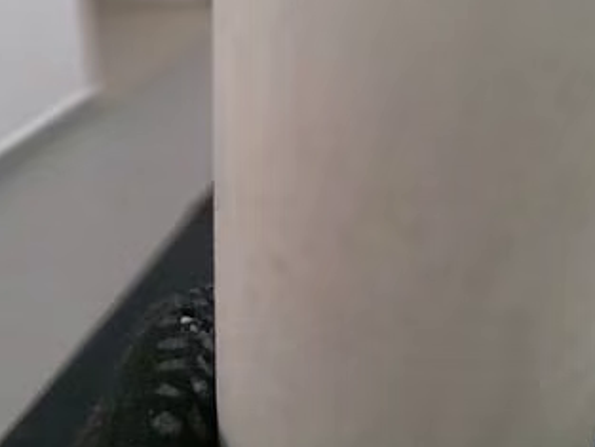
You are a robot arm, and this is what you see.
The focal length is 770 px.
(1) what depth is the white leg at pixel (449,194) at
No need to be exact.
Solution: 5 centimetres.
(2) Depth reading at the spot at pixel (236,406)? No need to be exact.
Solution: 6 centimetres.
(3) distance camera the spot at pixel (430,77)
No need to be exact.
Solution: 5 centimetres.
